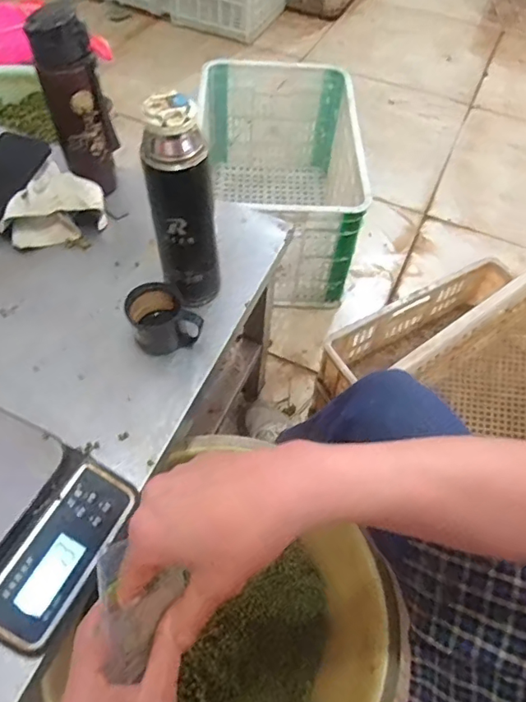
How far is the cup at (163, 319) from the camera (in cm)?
58.7
